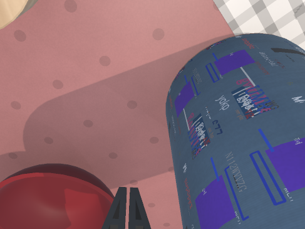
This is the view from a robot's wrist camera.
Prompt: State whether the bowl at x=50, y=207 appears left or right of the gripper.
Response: left

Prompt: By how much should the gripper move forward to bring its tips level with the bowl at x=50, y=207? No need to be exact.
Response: around 3 centimetres

